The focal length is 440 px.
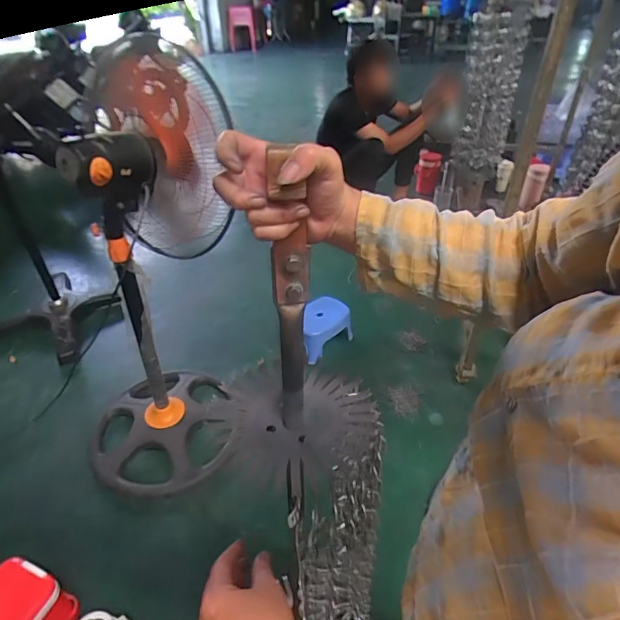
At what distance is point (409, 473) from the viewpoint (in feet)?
4.159

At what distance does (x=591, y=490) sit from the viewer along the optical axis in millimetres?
192

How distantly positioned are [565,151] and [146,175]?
2.279 m

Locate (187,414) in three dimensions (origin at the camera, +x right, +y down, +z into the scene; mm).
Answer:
(-391, 335, 1392)

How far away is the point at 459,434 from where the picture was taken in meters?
1.407

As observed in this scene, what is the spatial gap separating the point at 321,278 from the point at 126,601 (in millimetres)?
1111

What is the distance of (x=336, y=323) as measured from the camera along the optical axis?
5.583 feet

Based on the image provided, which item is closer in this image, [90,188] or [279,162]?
[279,162]

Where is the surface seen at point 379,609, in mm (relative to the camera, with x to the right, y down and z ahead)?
(161, 691, 1008)

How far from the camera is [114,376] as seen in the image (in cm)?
159.8

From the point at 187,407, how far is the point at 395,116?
1.767m

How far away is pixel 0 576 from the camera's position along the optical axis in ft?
2.971

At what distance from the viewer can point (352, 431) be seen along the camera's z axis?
53.2cm

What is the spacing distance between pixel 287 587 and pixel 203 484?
0.376 meters

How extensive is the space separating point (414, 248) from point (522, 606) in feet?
0.849

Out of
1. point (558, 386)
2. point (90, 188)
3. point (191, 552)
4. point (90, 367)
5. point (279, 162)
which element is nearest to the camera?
point (558, 386)

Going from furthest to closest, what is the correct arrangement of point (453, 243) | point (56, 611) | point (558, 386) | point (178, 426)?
point (178, 426)
point (56, 611)
point (453, 243)
point (558, 386)

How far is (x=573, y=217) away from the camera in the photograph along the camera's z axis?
0.301m

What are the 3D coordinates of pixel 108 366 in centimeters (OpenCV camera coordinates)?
(-75.3, 21.2, 162.9)

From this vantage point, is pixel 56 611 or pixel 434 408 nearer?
pixel 56 611

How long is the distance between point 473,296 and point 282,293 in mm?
174

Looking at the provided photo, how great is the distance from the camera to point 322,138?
2.071m

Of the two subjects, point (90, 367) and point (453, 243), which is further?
point (90, 367)
